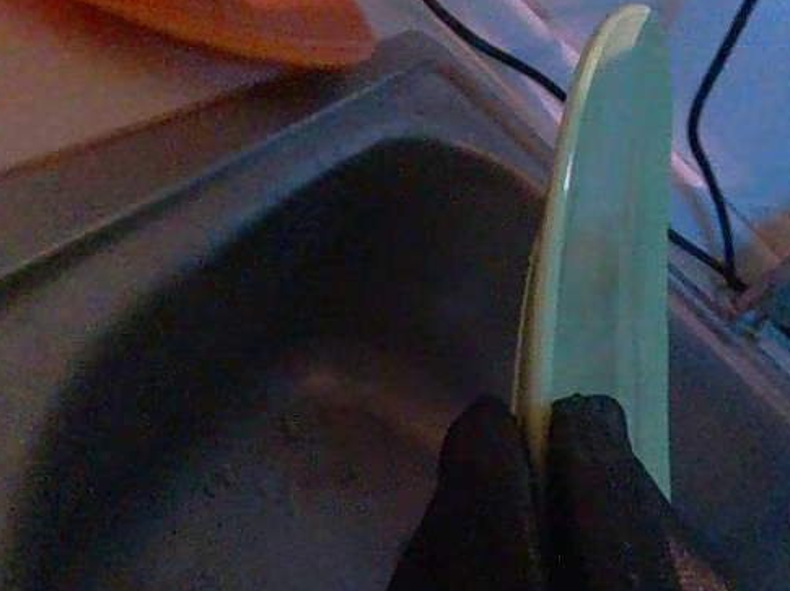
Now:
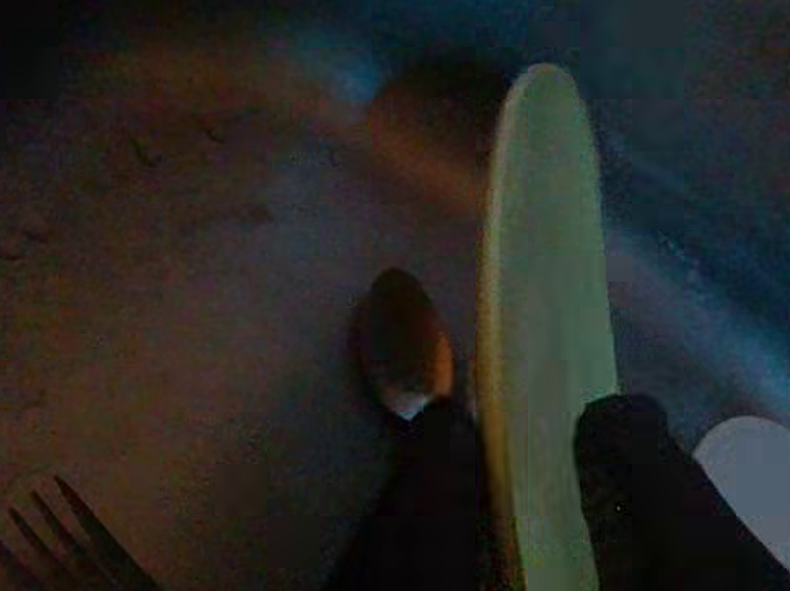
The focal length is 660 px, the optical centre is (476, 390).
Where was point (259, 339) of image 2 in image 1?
[344, 544]
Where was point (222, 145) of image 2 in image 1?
[338, 413]
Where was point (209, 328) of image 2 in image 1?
[315, 532]
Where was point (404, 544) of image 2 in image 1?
on the gripper
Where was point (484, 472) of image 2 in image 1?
on the gripper
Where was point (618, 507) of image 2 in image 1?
on the gripper
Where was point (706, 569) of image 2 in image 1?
on the gripper
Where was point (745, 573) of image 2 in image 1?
on the gripper
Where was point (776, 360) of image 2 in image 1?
out of view
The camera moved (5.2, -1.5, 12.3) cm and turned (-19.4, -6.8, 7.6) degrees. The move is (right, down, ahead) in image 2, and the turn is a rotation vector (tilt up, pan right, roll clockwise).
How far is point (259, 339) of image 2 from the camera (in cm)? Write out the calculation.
In image 1: (344, 544)
Lens distortion: small
Corrected for the turn = (344, 544) rotated by (19.4, 6.8, -7.6) degrees = (433, 328)
Shift in x = 433 - 259 = 174 px
Pixels from centre = 433 - 476 = -43 px
Depth = (focal length * move right - pixels from centre * move ahead) / shift = (660 * 5.2 - (-43) * 12.3) / 174 = (3432 - (-528.9)) / 174 = 3960.9 / 174 = 22.8 cm
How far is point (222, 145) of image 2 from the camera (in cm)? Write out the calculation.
In image 1: (338, 413)
Lens distortion: small
Corrected for the turn = (338, 413) rotated by (19.4, 6.8, -7.6) degrees = (404, 199)
Shift in x = 404 - 222 = 182 px
Pixels from centre = 404 - 476 = -72 px
Depth = (focal length * move right - pixels from centre * move ahead) / shift = (660 * 5.2 - (-72) * 12.3) / 182 = (3432 - (-885.6)) / 182 = 4317.6 / 182 = 23.7 cm
